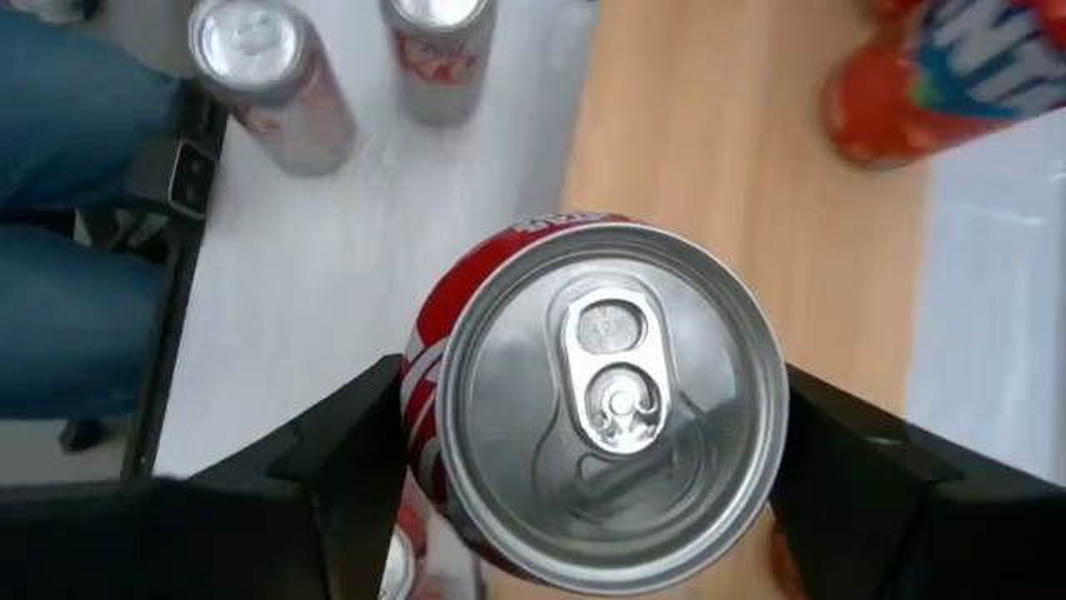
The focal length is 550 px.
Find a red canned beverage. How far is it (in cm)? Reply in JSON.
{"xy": [438, 27], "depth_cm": 29.2}
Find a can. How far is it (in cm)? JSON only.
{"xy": [593, 389], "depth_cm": 8.2}
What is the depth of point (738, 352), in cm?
8.5
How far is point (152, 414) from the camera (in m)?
0.363
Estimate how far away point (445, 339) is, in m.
0.085
